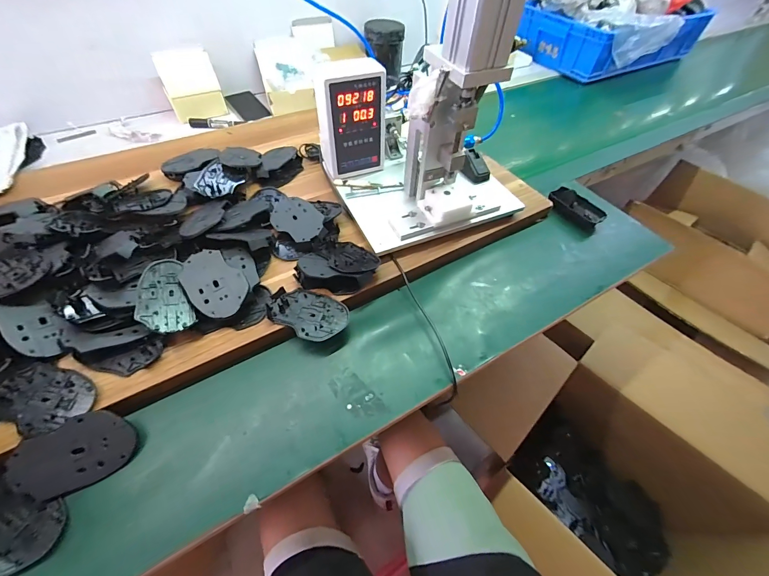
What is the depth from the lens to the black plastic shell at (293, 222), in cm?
56.3
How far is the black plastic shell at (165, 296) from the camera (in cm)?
45.2
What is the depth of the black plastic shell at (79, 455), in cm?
36.5
